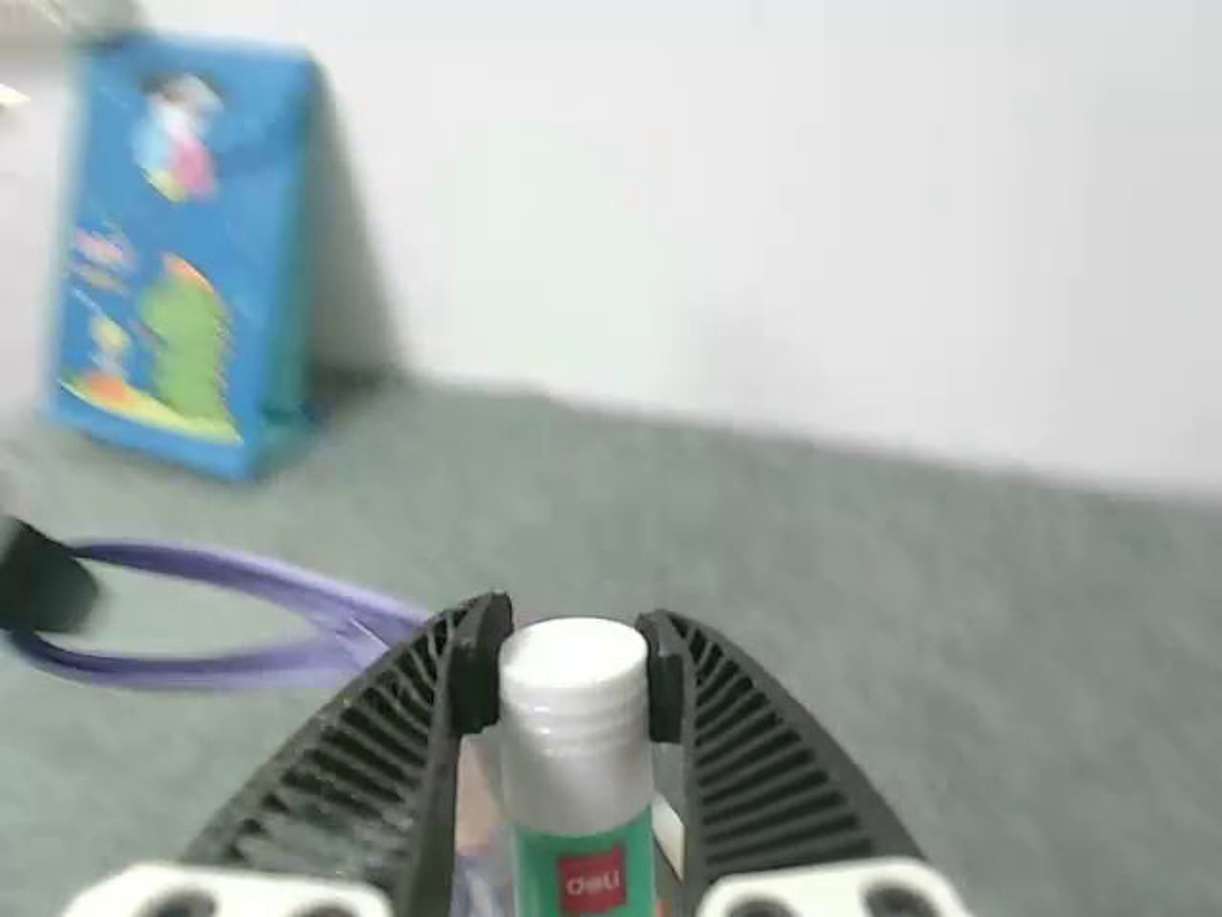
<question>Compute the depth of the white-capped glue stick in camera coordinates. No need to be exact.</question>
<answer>around 4 inches</answer>
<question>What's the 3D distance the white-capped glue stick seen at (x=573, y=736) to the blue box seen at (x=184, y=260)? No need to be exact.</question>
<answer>around 22 inches</answer>
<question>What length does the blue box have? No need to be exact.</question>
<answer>around 11 inches</answer>
